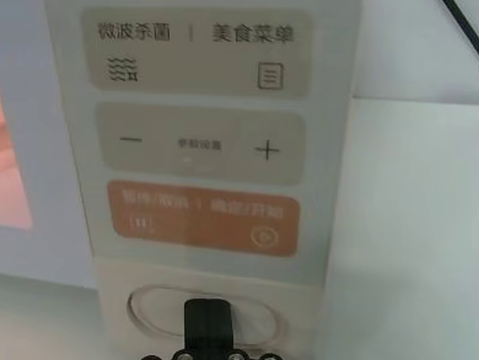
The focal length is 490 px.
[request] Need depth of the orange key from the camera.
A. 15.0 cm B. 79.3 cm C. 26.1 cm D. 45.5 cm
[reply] A. 15.0 cm
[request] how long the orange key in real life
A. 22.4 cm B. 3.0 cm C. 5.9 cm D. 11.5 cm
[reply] C. 5.9 cm
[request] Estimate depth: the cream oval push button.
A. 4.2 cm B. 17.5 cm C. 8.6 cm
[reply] B. 17.5 cm
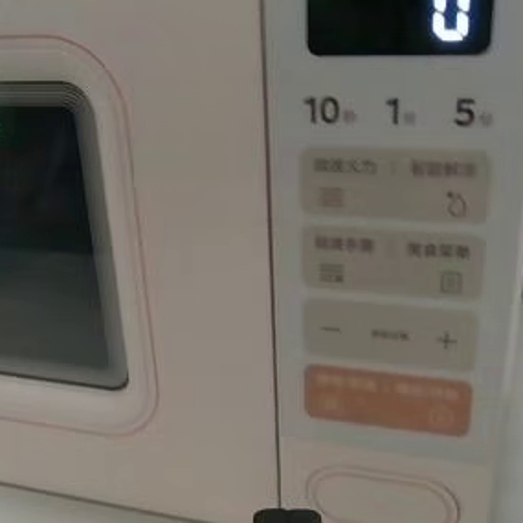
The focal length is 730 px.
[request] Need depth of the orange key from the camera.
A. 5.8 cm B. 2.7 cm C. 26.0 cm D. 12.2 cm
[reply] C. 26.0 cm
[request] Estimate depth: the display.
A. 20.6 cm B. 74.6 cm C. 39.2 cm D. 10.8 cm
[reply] A. 20.6 cm
